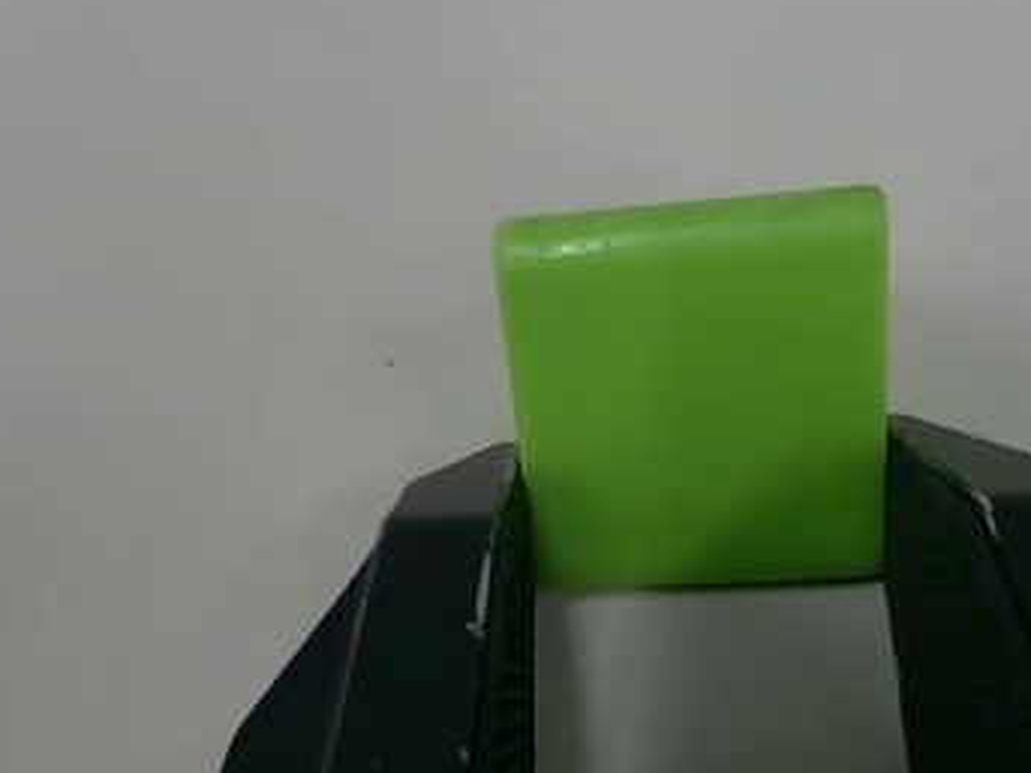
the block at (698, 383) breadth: 2.8cm.
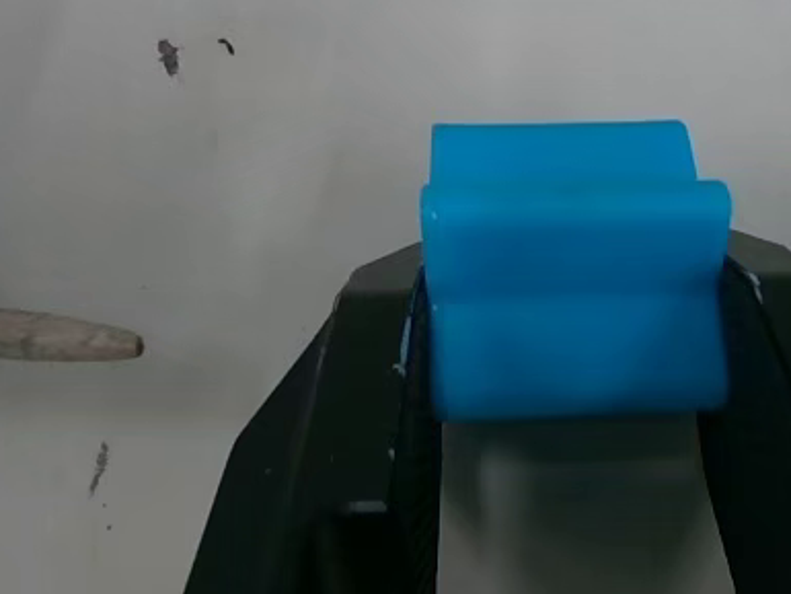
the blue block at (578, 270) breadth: 2.9cm.
